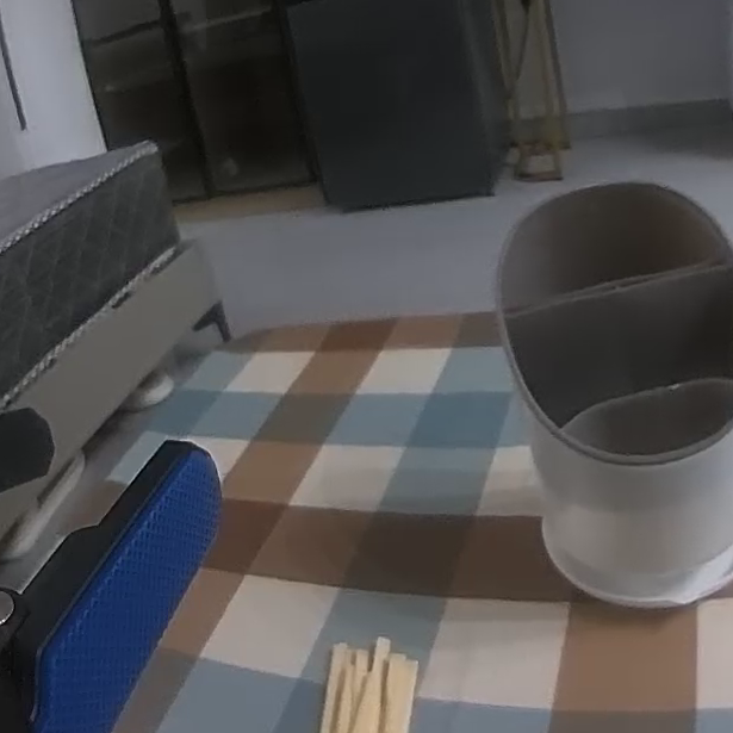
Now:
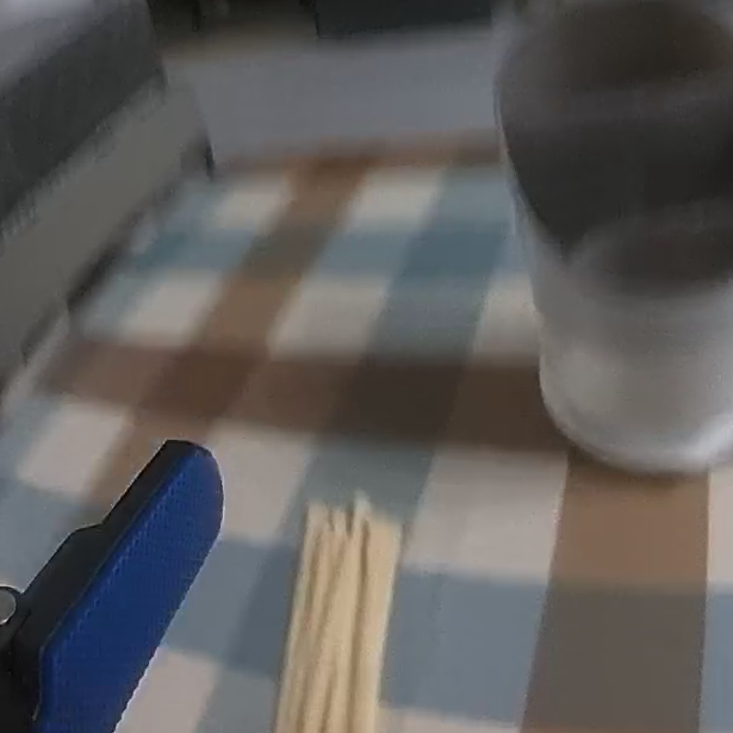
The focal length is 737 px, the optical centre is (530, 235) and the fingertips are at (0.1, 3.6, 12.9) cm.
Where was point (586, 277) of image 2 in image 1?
[579, 443]
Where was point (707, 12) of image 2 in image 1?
[687, 190]
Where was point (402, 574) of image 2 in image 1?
[419, 705]
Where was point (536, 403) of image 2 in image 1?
[539, 554]
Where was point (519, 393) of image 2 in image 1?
[522, 547]
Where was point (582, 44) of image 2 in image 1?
[569, 235]
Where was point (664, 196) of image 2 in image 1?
[645, 373]
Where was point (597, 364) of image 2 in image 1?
[592, 519]
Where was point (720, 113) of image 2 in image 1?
[693, 295]
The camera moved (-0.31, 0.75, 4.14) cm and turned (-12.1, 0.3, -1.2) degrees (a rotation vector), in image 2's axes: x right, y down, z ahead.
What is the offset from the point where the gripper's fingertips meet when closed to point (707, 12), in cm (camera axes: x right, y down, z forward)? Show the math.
Same point in image 1: (687, 190)
Lens distortion: too large to triangulate
Depth by eye ≈ 28.9 cm
Right of the camera ≈ 7.3 cm
Down from the camera ≈ -9.2 cm
Offset = (right, down, depth) - fingertips = (7.3, -9.2, 28.9) - (0.1, 3.6, 12.9) = (7.2, -12.8, 16.0) cm
Would the fingertips close on that exact spot? no
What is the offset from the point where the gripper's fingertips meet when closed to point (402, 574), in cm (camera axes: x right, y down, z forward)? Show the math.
Same point in image 1: (419, 705)
Lens distortion: too large to triangulate
Depth by eye ≈ 27.8 cm
Right of the camera ≈ -5.3 cm
Down from the camera ≈ 14.0 cm
Offset = (right, down, depth) - fingertips = (-5.3, 14.0, 27.8) - (0.1, 3.6, 12.9) = (-5.4, 10.4, 14.9) cm
Would the fingertips close on that exact spot? no
